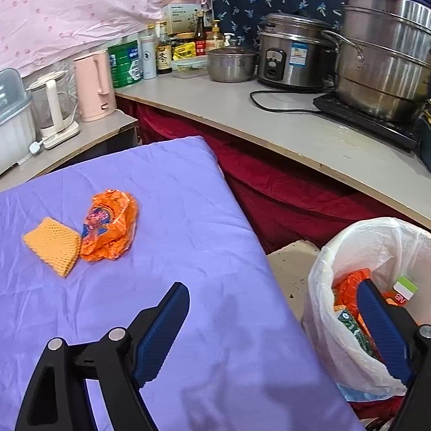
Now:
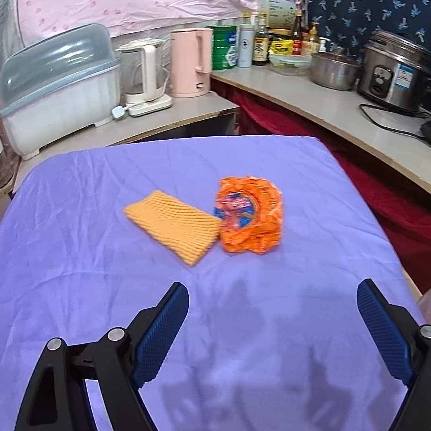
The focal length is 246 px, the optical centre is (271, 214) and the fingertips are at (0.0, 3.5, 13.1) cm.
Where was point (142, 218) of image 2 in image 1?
[33, 243]
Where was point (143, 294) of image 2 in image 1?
[34, 305]
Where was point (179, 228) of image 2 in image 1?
[57, 247]
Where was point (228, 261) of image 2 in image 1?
[89, 270]
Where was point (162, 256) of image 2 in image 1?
[46, 272]
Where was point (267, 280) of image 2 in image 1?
[115, 283]
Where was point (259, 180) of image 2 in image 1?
[113, 192]
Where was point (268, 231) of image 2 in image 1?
[115, 238]
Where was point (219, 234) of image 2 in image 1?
[80, 247]
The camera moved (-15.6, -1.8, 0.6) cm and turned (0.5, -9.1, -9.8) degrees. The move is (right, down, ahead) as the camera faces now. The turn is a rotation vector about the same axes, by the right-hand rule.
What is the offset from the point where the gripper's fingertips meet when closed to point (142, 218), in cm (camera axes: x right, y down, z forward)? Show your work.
In image 1: (33, 243)
Lens distortion: too large to triangulate
Depth by eye ≈ 28.9 cm
Right of the camera ≈ -16.8 cm
Down from the camera ≈ 0.4 cm
Offset = (right, down, depth) − fingertips = (-16.8, 0.4, 28.9) − (0.0, 3.5, 13.1) = (-16.8, -3.1, 15.8) cm
Between the fingers? no
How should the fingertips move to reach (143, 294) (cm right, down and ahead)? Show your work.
In image 1: (34, 305)
Lens distortion: too large to triangulate
Depth by eye ≈ 23.2 cm
Right of the camera ≈ -13.9 cm
Down from the camera ≈ 8.7 cm
Offset = (right, down, depth) − fingertips = (-13.9, 8.7, 23.2) − (0.0, 3.5, 13.1) = (-13.9, 5.2, 10.1) cm
Between the fingers? no
